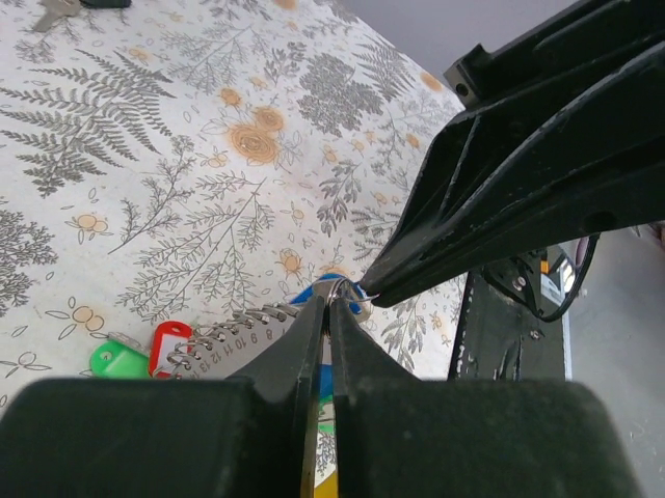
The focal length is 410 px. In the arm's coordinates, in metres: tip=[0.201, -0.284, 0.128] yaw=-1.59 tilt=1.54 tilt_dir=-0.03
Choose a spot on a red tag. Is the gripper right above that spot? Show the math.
Red tag: pixel (168, 341)
Going straight down, the gripper lands at: (233, 396)
Offset right in the picture ~ -0.042 m
Offset up in the picture ~ 0.020 m
Picture right, in the arm's axes = (cos(yaw), sin(yaw)) = (cos(-1.59), sin(-1.59)) = (-0.019, -1.000)
Picture up, in the arm's axes = (-sin(yaw), cos(yaw)) = (1.000, -0.019)
Move = offset right * picture right + offset up * picture up = -0.042 * (-0.019, -1.000) + 0.020 * (1.000, -0.019) = (0.021, 0.042) m
Goal = tip + move = (0.201, -0.284) + (0.021, 0.042) = (0.222, -0.242) m
Distance to move = sqrt(0.021**2 + 0.042**2) = 0.047 m
Lined up (within 0.02 m)? 0.047 >= 0.02, so no
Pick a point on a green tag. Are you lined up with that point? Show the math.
Green tag: pixel (117, 361)
Going straight down, the gripper lands at: (233, 396)
Offset right in the picture ~ -0.064 m
Offset up in the picture ~ 0.008 m
Picture right, in the arm's axes = (cos(yaw), sin(yaw)) = (cos(-1.59), sin(-1.59)) = (-0.019, -1.000)
Picture up, in the arm's axes = (-sin(yaw), cos(yaw)) = (1.000, -0.019)
Move = offset right * picture right + offset up * picture up = -0.064 * (-0.019, -1.000) + 0.008 * (1.000, -0.019) = (0.009, 0.064) m
Goal = tip + move = (0.201, -0.284) + (0.009, 0.064) = (0.210, -0.220) m
Distance to move = sqrt(0.009**2 + 0.064**2) = 0.065 m
Lined up (within 0.02 m)? 0.065 >= 0.02, so no
